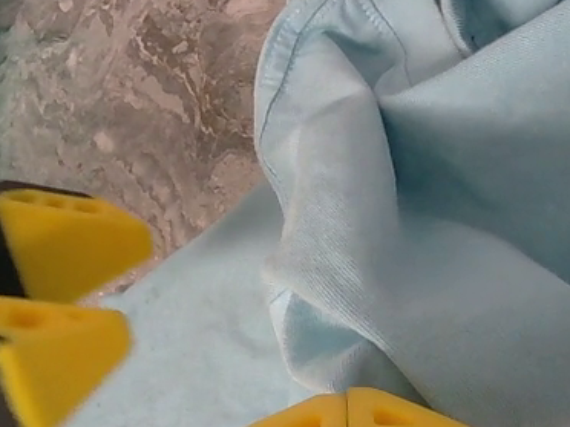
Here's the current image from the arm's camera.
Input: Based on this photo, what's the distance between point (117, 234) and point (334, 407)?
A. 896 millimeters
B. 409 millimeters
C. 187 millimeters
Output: C. 187 millimeters
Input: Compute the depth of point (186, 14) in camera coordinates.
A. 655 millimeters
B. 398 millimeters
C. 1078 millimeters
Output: B. 398 millimeters
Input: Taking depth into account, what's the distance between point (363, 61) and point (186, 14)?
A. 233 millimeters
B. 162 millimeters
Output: A. 233 millimeters
